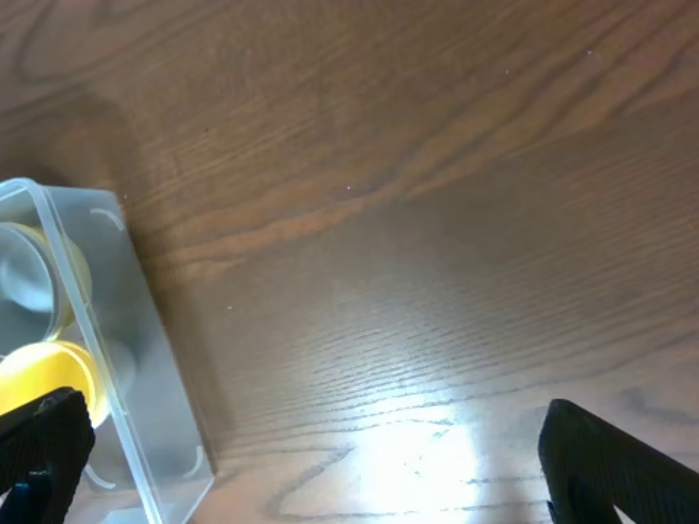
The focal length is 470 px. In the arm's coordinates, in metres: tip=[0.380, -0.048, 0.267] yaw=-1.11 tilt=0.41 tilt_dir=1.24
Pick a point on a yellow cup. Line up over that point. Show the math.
Yellow cup: pixel (45, 366)
Going straight down, the gripper lands at: (418, 258)
Gap right in the image: about -0.269 m
Gap up in the image: about -0.084 m
Image right, in the arm's axes = (cos(yaw), sin(yaw)) = (cos(-1.11), sin(-1.11)) = (0.445, -0.896)
Image up, in the arm's axes = (-sin(yaw), cos(yaw)) = (0.896, 0.445)
Move = gap right * image right + gap up * image up = -0.269 * (0.445, -0.896) + (-0.084) * (0.896, 0.445) = (-0.195, 0.204) m
New position = tip + move = (0.380, -0.048) + (-0.195, 0.204) = (0.185, 0.156) m
Distance to move = sqrt((-0.195)^2 + 0.204^2) = 0.282 m
Already lined up (within 0.02 m)? 0.282 >= 0.02, so no
